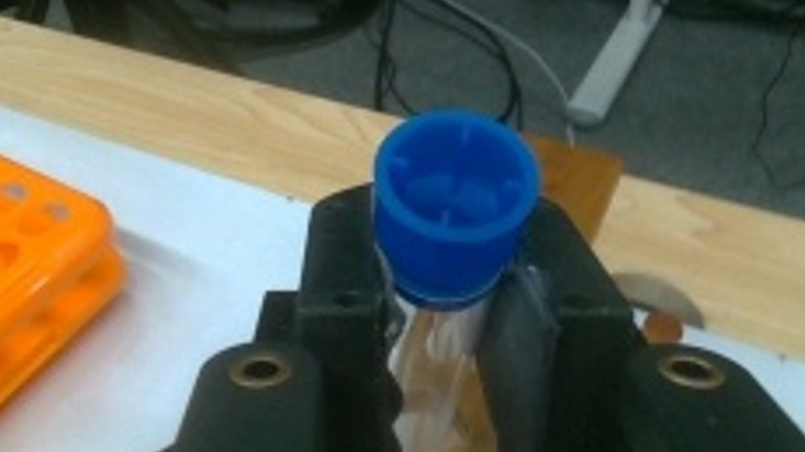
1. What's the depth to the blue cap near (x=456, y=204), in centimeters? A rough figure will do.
approx. 8 centimeters
